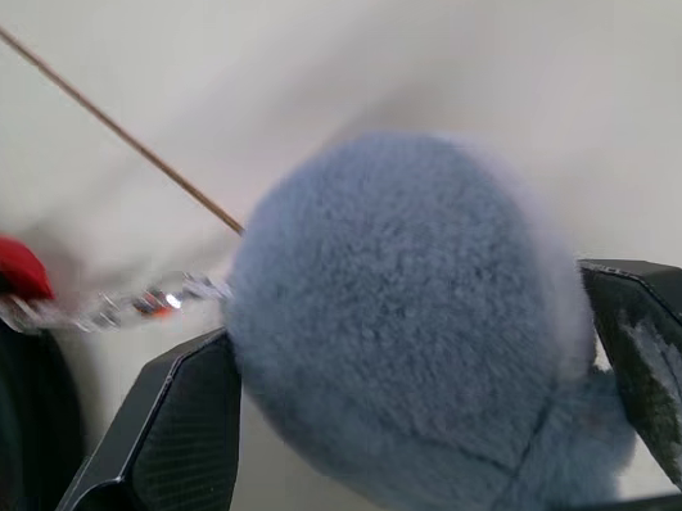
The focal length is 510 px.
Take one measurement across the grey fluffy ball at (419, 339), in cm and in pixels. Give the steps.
Actual span: about 5.9 cm
Edge pixels: (250, 397), (582, 284)
Span in the image = sqrt((582 - 250)^2 + (397 - 284)^2) = 351 px
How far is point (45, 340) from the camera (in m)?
0.125
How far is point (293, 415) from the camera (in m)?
0.084
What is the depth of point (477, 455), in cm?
7.6
